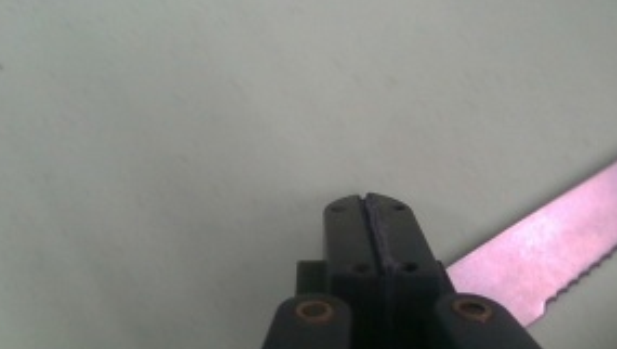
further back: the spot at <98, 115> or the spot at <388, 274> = The spot at <98, 115>
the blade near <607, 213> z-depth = 10.7 centimetres
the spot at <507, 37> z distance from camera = 11.6 centimetres
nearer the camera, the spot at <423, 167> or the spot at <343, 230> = The spot at <343, 230>
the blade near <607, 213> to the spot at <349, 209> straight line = 6.1 centimetres
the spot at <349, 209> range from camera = 10.3 centimetres
